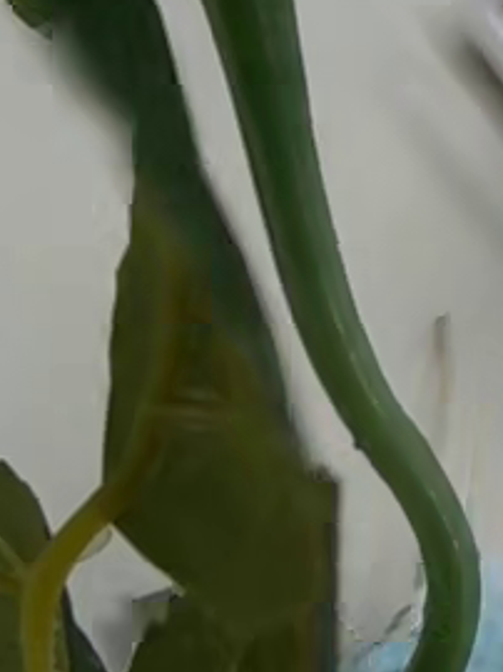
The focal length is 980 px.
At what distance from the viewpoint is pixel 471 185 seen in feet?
2.122

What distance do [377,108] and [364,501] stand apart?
0.910ft

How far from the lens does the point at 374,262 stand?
1.811 ft

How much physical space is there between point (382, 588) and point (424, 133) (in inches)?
12.83

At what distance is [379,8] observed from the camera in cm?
68.4

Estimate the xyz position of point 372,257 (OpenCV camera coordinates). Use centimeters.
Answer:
(6.9, -4.4, 55.4)

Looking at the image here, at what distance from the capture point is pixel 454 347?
55.8 cm

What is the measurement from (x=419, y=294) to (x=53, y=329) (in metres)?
0.233

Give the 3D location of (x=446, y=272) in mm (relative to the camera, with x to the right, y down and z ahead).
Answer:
(118, -38, 586)

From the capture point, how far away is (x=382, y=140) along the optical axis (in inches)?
24.13

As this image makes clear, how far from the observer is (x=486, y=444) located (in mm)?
533

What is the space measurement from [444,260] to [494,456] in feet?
0.423

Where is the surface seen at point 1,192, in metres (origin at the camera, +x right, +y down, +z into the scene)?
(-0.107, -0.061, 0.434)

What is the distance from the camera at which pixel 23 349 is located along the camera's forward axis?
403 mm

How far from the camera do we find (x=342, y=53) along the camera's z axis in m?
0.632

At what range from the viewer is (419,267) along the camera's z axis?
0.575 metres

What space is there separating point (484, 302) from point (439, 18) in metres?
0.252
